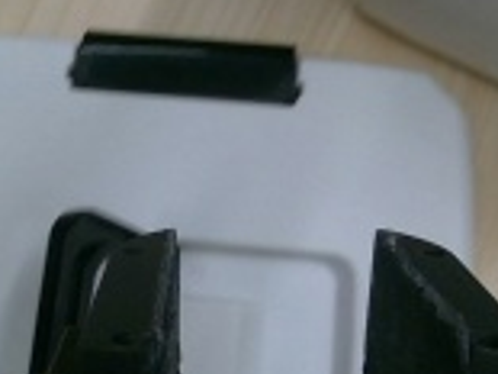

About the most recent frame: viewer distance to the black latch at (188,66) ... 21.5 centimetres
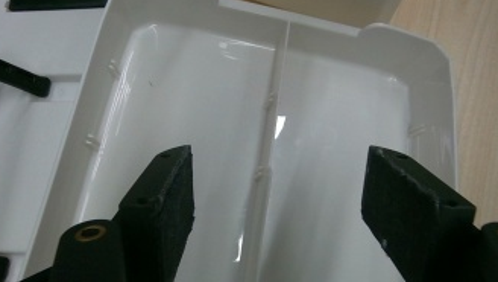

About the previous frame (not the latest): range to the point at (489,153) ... 24.4 centimetres
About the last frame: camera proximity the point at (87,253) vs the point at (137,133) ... the point at (87,253)
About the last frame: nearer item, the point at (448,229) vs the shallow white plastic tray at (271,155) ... the point at (448,229)
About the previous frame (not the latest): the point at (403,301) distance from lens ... 9.2 centimetres
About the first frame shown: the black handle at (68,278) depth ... 18.2 centimetres
